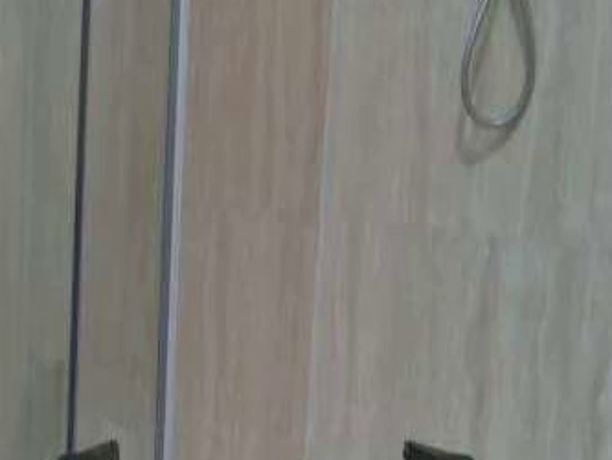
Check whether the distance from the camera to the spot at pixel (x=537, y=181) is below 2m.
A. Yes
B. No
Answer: A
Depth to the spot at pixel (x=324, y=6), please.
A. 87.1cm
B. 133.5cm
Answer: B
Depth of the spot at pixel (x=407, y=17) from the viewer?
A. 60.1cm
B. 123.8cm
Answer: B
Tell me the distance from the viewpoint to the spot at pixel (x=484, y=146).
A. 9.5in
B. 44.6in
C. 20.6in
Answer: B
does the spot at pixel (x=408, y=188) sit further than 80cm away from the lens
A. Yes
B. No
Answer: A
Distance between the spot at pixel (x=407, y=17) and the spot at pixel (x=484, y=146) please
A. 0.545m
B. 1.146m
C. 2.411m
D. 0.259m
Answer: D
